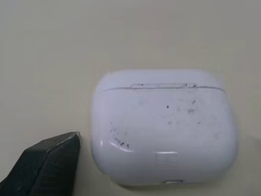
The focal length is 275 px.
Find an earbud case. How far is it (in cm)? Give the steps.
Location: (165, 126)
Edges: (90, 128), (236, 128)
Size in pixels = 236 − 90 = 146 px
Actual size ≈ 4.8 cm
Distance from the camera = focal length × actual size ÷ size in pixels = 275 × 4.8 ÷ 146 = 9.0 cm
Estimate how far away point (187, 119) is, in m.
0.087
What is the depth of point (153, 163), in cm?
8.3
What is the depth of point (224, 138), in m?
0.086
